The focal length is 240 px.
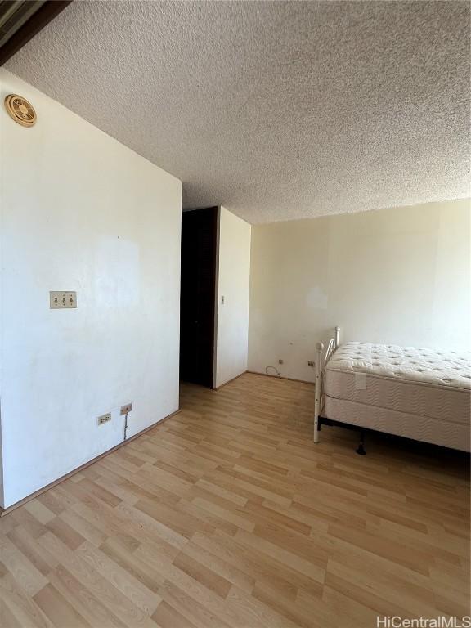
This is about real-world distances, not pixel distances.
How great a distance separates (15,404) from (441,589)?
2.32 m

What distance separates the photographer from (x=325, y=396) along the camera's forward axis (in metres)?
2.15

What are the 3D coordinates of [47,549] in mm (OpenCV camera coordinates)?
(-943, 1186, 1199)

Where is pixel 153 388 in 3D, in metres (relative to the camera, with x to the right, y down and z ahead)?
(-0.80, 0.72, 2.32)

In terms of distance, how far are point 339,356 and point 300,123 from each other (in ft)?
6.45

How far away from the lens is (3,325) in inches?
51.8

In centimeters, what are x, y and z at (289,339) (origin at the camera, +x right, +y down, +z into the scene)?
(87, 41, 381)

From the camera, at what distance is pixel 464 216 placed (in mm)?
2762

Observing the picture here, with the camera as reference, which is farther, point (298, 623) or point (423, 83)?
point (423, 83)

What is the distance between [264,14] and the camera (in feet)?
3.20

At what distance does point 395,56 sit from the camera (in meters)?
1.13

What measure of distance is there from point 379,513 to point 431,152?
8.47ft

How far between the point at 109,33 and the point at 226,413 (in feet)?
9.56

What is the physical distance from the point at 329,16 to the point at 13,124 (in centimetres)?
166

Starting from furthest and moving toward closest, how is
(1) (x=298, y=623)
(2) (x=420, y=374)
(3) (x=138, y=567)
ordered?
(2) (x=420, y=374)
(3) (x=138, y=567)
(1) (x=298, y=623)

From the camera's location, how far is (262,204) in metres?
3.05

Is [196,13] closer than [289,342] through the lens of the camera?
Yes

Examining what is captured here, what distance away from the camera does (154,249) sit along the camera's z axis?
7.31 ft

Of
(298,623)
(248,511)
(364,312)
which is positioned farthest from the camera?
(364,312)

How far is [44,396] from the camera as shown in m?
1.51

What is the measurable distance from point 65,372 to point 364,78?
8.08 ft

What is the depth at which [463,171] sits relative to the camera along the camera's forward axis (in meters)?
2.14

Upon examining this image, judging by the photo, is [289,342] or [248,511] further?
[289,342]
